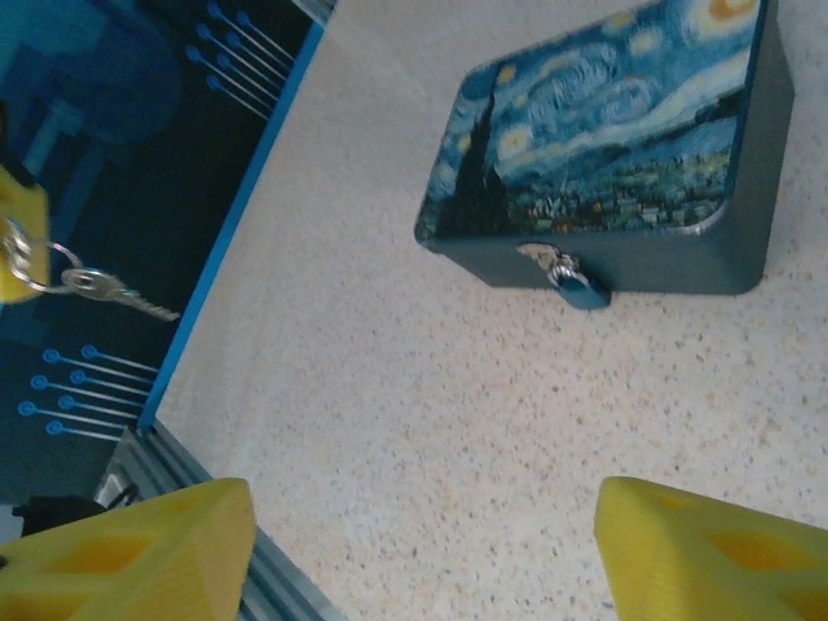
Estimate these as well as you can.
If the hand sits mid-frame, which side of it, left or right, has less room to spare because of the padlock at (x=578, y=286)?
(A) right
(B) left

A

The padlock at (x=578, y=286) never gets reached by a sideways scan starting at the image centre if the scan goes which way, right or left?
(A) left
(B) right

A

